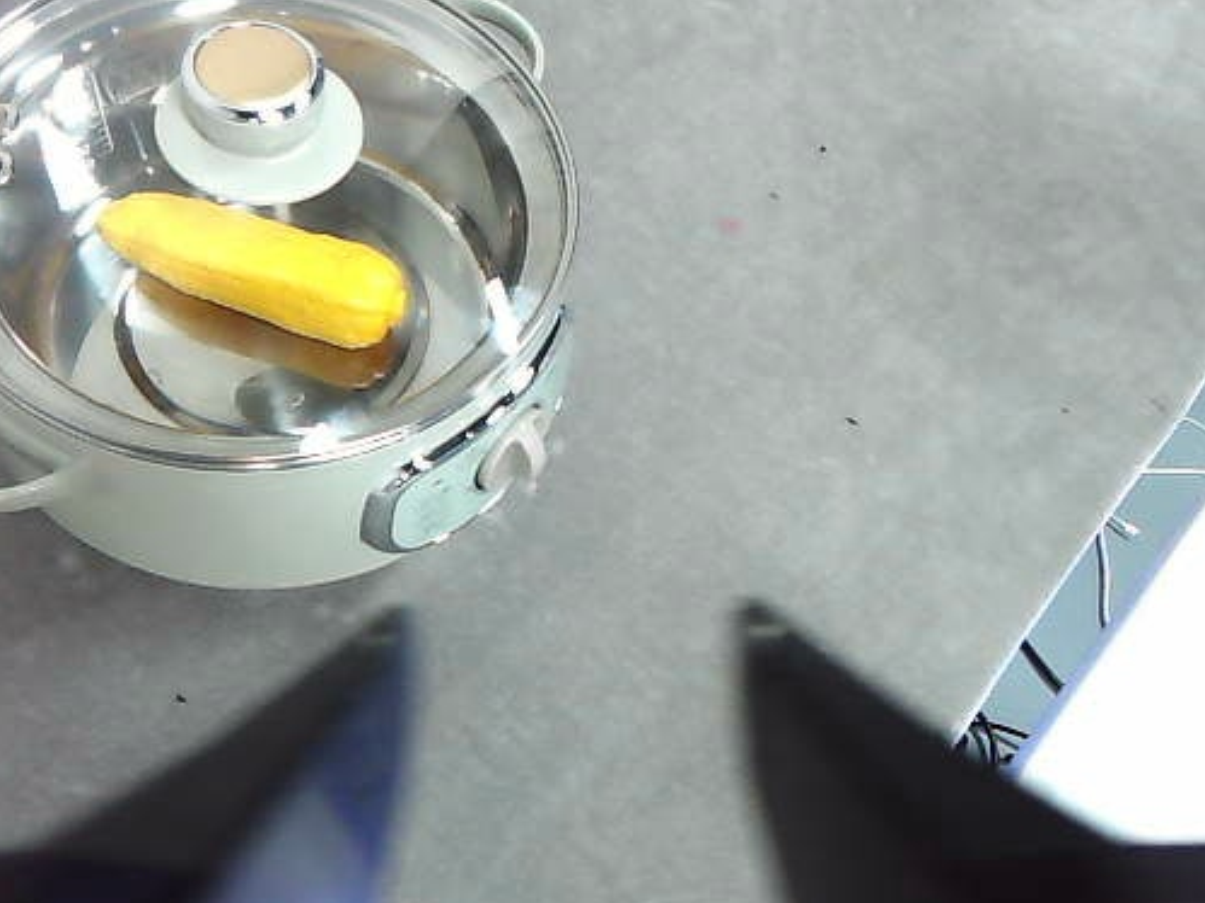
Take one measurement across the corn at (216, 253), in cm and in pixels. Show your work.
Physical size ≈ 13.0 cm
Endpoints: (99, 217), (404, 311)
Size in pixels = √((404 - 99)² + (311 - 217)²) = 319 px
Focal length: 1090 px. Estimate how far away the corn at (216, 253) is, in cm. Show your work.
Depth = focal length · physical size / size in pixels = 1090 · 13.0 / 319 = 44.4 cm
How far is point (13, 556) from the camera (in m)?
0.469
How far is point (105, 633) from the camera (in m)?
0.461
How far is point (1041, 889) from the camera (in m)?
0.065
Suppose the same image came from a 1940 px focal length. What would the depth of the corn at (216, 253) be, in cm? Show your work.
Depth = focal length · physical size / size in pixels = 1940 · 13.0 / 319 = 79.1 cm
